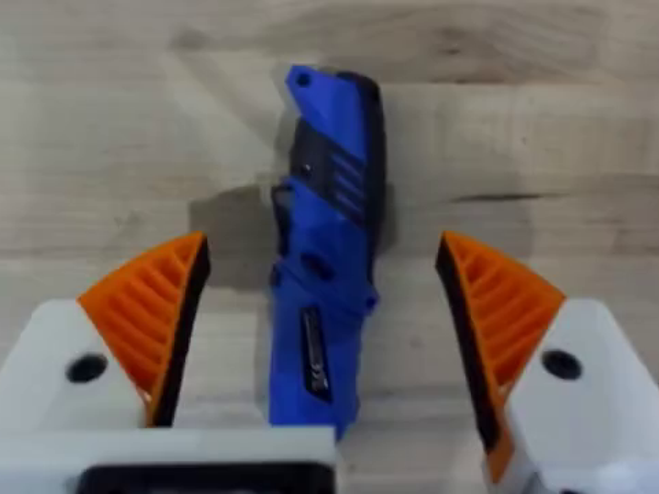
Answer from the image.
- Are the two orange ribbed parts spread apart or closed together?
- They are spread apart, with a gap between them.
- Depth to pixel (485, 96), please.
- 10.7 in
- Next: depth of pixel (647, 126) minus depth of pixel (315, 413).
- 1.5 in
- depth from camera for the point at (327, 240)
- 9.2 in
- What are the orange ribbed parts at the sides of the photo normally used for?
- They are normally used for grasping and holding objects.
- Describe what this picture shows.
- A blue and black handheld item lies on a light wooden surface between the orange and white fingers of a gripper.
